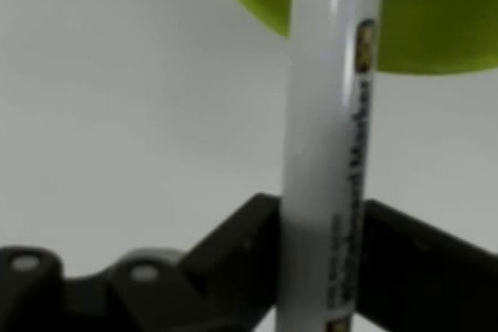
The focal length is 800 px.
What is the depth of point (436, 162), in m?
0.305
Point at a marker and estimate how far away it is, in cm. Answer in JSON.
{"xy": [328, 166], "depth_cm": 13.9}
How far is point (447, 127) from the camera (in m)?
0.291
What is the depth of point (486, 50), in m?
0.154
